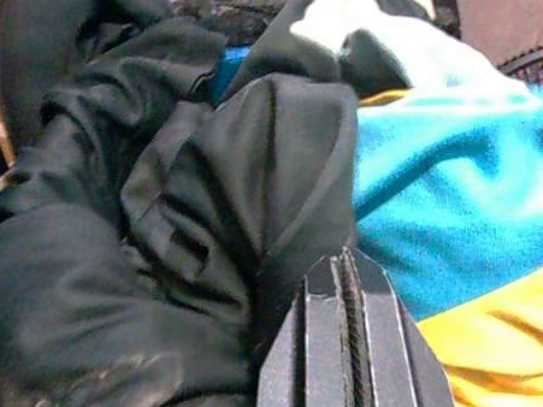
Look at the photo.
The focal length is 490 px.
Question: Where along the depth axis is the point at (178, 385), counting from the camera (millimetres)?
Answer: About 149 millimetres.

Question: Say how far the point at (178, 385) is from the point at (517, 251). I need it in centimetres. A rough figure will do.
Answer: I get 11 centimetres.

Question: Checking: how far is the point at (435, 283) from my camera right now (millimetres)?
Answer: Looks like 158 millimetres.

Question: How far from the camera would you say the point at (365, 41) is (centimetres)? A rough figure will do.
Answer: It's about 17 centimetres away.

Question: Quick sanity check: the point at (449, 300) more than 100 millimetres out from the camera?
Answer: yes

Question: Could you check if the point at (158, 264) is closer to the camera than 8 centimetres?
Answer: no

